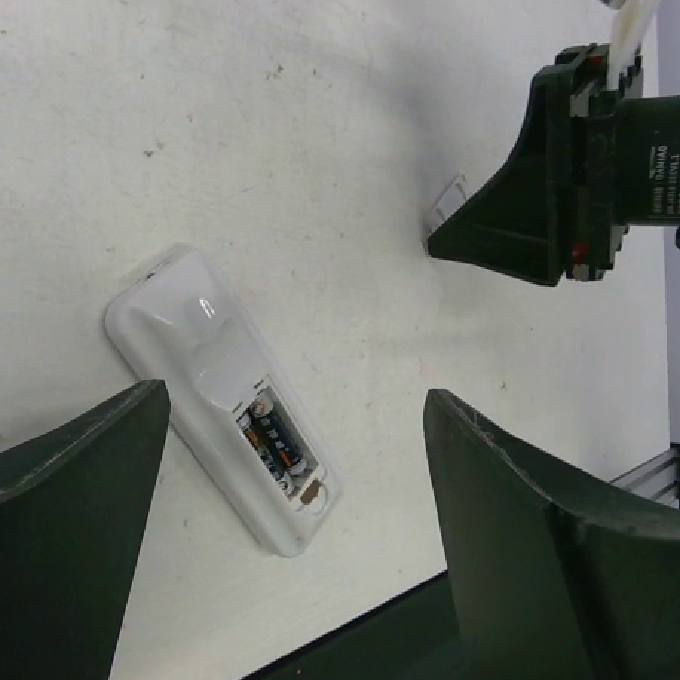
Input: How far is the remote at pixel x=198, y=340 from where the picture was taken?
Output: About 207 millimetres.
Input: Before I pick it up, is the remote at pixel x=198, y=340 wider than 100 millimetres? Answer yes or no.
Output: No.
